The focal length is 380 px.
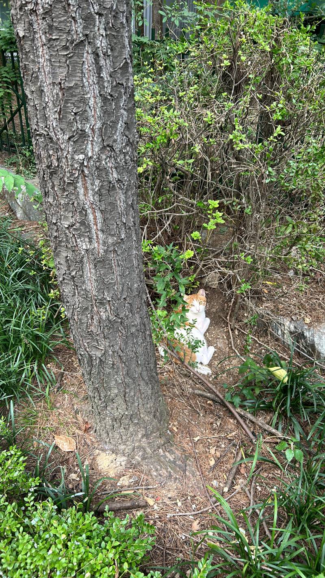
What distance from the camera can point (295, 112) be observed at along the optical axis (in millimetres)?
2682

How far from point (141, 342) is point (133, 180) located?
853 millimetres

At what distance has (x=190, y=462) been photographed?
92.2 inches

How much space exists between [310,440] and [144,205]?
1.99 m

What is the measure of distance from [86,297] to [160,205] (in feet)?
4.54

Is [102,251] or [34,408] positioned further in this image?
[34,408]

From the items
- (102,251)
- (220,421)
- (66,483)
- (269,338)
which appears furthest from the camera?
(269,338)

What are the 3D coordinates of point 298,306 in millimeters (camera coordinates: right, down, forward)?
(1246, 163, 3438)

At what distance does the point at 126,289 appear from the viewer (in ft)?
6.09

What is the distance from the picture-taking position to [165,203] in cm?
296

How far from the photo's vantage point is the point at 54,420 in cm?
247

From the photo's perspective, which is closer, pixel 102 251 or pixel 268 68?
pixel 102 251

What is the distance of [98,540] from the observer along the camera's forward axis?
1606 mm

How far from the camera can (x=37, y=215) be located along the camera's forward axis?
4266mm

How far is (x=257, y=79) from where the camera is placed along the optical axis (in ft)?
8.35

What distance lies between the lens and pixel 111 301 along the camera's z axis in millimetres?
1839

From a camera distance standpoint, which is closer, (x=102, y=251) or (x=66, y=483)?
(x=102, y=251)

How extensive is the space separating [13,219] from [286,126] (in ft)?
10.1

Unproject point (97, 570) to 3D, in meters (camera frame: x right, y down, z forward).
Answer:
(-0.27, 1.14, 1.53)

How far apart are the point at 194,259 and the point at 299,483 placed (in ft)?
5.72

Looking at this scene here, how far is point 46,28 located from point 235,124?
142 cm

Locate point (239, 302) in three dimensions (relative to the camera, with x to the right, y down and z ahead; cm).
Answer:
(64, 12, 314)

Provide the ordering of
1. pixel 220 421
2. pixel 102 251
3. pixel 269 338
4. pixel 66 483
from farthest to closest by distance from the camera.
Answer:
1. pixel 269 338
2. pixel 220 421
3. pixel 66 483
4. pixel 102 251
